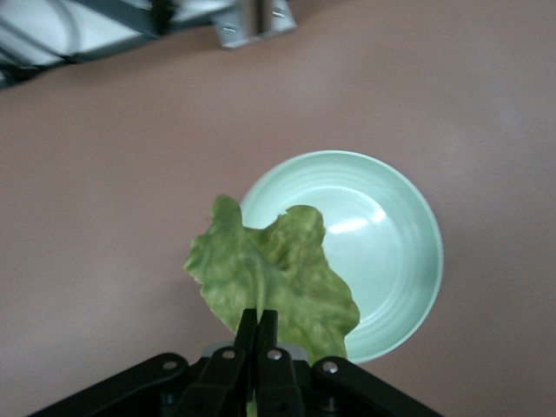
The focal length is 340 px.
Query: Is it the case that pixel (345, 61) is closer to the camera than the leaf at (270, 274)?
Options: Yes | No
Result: No
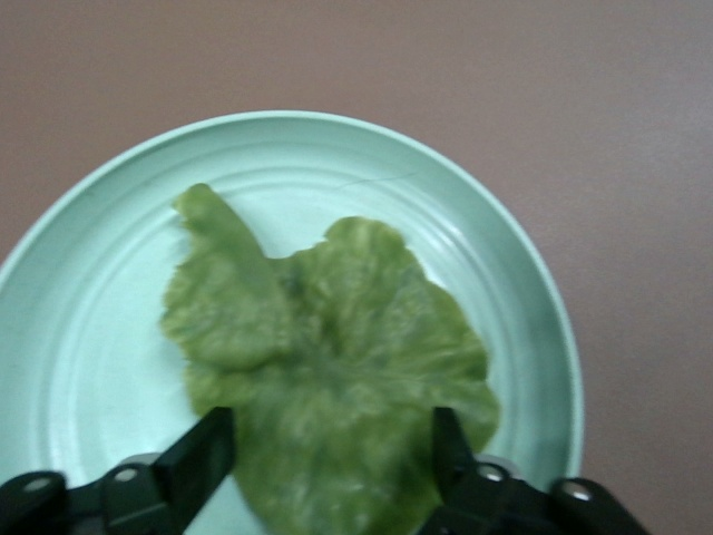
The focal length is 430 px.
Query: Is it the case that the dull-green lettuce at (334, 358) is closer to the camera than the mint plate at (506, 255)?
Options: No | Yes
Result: Yes
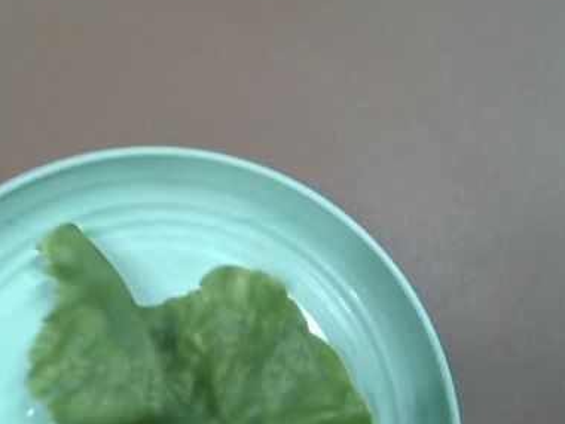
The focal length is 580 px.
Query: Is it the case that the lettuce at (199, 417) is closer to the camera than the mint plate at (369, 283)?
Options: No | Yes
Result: Yes
